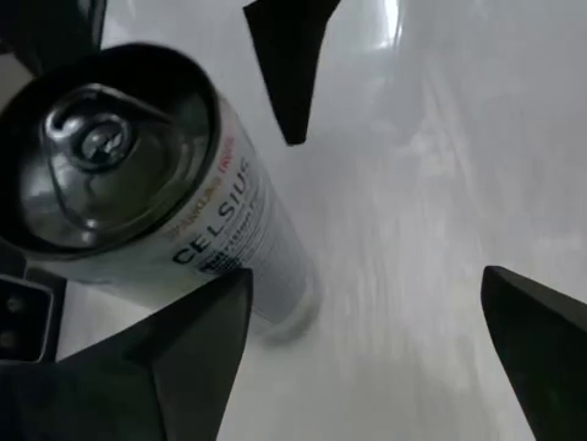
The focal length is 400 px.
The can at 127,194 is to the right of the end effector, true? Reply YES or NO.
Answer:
NO
